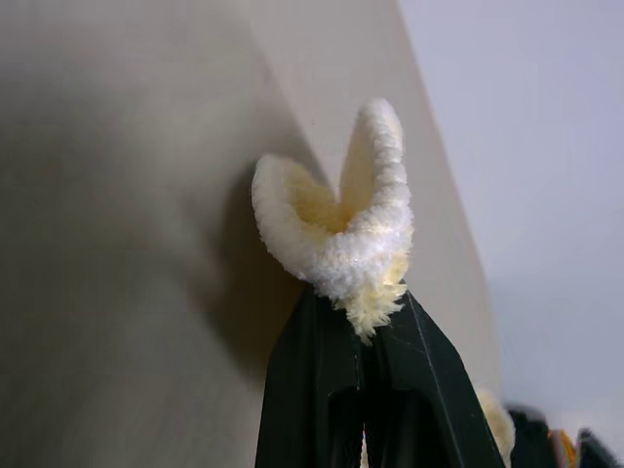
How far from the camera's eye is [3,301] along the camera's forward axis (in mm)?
65

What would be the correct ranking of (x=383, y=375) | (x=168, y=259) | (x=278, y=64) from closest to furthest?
(x=383, y=375) → (x=168, y=259) → (x=278, y=64)

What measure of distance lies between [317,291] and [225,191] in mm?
55

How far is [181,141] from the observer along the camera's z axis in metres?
0.102

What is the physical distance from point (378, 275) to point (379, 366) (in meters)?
0.016

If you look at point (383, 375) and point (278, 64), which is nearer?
point (383, 375)

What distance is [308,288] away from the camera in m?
0.071

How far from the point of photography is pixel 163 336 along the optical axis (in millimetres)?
84

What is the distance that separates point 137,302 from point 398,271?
0.055 m

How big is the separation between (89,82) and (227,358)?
0.072 m

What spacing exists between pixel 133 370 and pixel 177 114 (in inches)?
2.60

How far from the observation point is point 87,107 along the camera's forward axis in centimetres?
8.2

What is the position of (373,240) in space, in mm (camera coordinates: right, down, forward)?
(11, 1, 69)

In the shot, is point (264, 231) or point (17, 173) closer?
point (17, 173)

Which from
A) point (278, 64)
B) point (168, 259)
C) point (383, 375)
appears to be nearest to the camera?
point (383, 375)

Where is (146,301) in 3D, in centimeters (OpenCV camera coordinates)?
(-3.6, 1.4, 8.3)

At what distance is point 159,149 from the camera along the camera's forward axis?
0.312ft

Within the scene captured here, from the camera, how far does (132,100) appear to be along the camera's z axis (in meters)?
0.092

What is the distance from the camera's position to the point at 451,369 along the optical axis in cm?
6.4

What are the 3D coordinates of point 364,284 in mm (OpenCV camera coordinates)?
(9, 9, 68)

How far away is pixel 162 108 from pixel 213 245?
0.038 meters

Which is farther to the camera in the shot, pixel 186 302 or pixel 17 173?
pixel 186 302

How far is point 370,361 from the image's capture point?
64 mm
